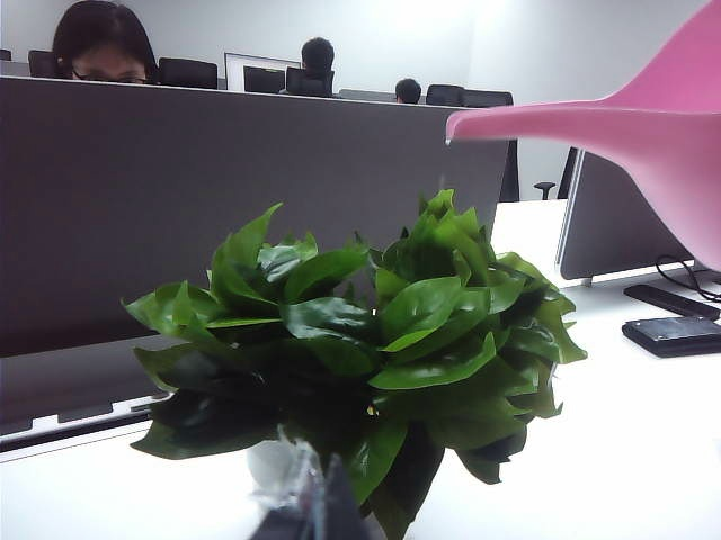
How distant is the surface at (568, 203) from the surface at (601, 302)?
0.202 m
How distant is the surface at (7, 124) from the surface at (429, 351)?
0.538 m
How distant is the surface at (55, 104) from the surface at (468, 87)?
3.907 m
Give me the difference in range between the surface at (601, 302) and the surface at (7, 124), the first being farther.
0.452 m
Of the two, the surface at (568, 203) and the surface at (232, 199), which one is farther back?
the surface at (568, 203)
